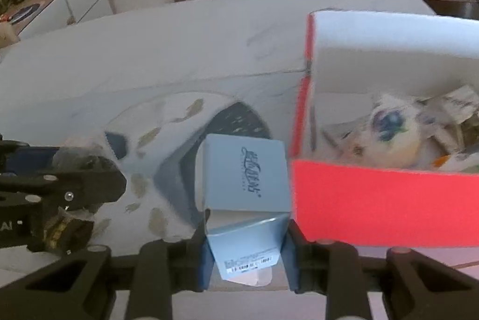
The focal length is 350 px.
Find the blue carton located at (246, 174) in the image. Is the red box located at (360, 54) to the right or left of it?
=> right
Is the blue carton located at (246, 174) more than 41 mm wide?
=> No
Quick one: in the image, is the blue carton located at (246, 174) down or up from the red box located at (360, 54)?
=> down
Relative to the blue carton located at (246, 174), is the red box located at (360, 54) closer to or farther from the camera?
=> farther
